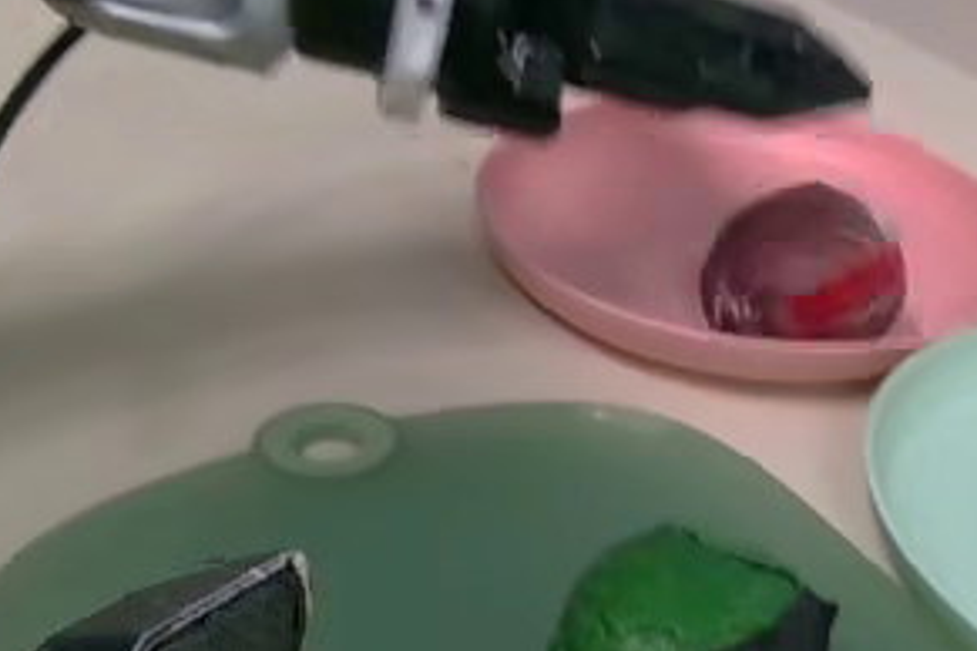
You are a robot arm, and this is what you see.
the green ball/the red fruit farther from lens	the red fruit
width of the red fruit in scene	5.9 cm
